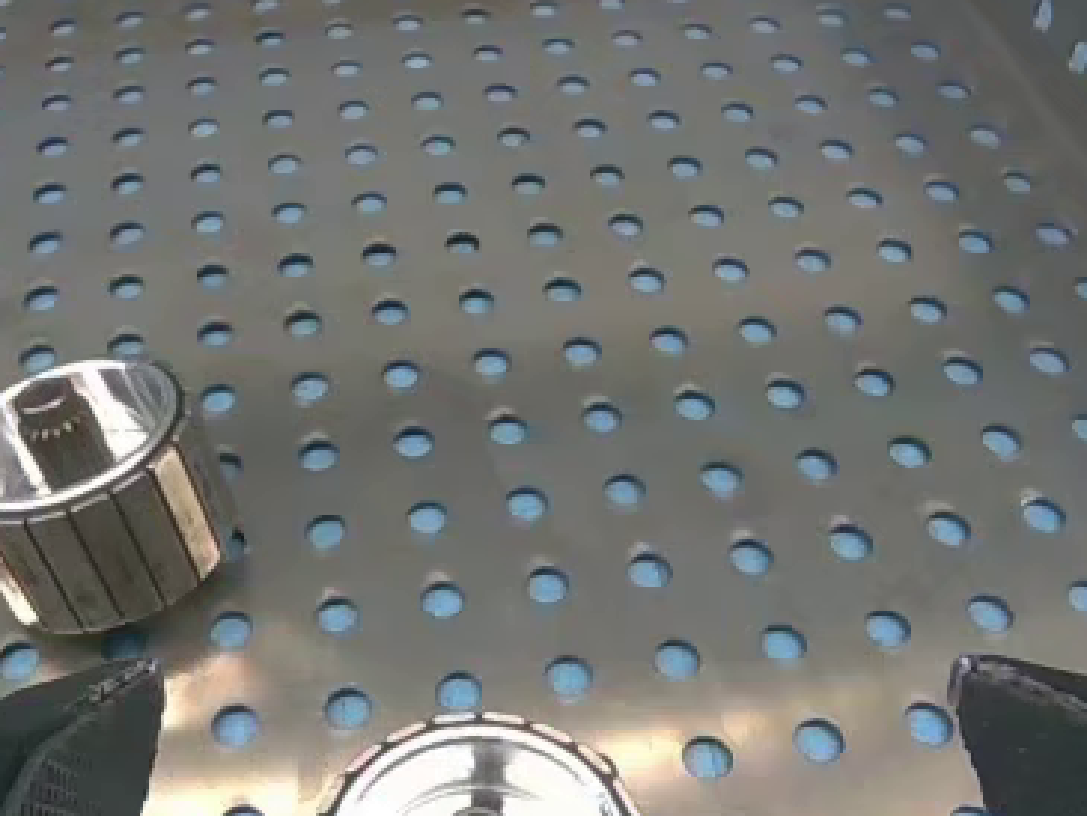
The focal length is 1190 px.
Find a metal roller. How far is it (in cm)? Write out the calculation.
Location: (81, 486)
Edge pixels: (31, 378), (149, 615)
Span in pixels = √((149 - 31)² + (615 - 378)²) = 265 px
True span ≈ 4.7 cm
Distance from the camera = focal length × true span / span in pixels = 1190 × 4.7 / 265 = 21.1 cm
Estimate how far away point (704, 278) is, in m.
0.266
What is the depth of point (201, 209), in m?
0.287
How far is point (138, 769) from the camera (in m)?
0.100
